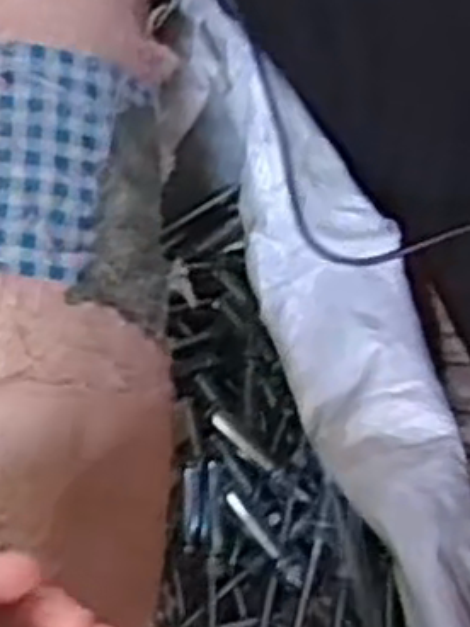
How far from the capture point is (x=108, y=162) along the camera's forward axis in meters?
0.41

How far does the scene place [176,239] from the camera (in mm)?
685

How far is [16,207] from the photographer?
15.33 inches

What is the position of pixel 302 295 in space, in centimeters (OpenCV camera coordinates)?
(3.0, -0.8, 51.6)

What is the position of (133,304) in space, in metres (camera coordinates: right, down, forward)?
(-0.037, -0.003, 0.411)

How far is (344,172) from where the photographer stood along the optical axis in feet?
1.69

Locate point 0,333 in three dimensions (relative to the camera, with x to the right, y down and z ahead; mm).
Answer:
(-79, 7, 380)

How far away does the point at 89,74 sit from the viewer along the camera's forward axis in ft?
1.35

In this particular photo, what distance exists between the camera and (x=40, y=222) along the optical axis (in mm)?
391

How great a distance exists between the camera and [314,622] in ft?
1.89

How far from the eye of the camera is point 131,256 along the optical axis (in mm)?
413

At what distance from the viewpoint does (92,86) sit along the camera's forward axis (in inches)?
16.17
